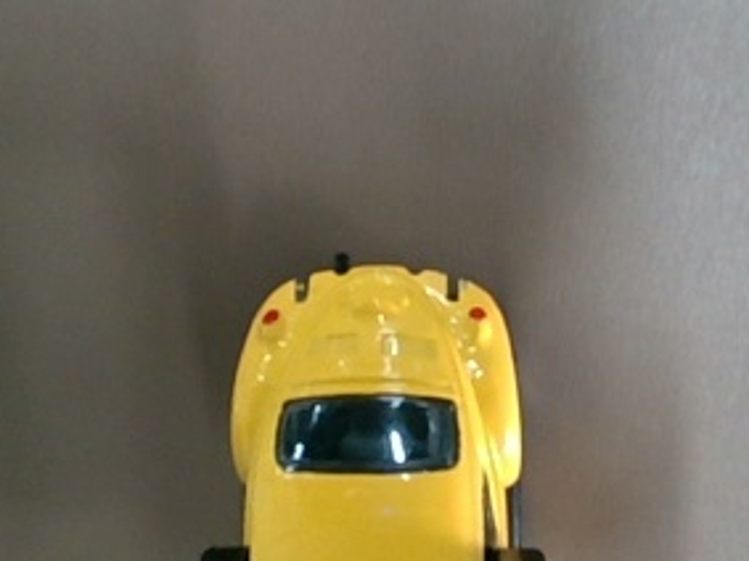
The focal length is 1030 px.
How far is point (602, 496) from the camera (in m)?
0.17
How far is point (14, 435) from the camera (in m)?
0.18
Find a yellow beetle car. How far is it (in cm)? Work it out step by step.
Location: (377, 398)
Opposite edges: (250, 550), (485, 550)
Size in the image = 485 - 250 = 235 px
Physical size: about 3.2 cm
Distance from the camera = focal length * physical size / size in the image = 1030 * 3.2 / 235 = 14.0 cm
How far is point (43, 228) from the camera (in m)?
0.17
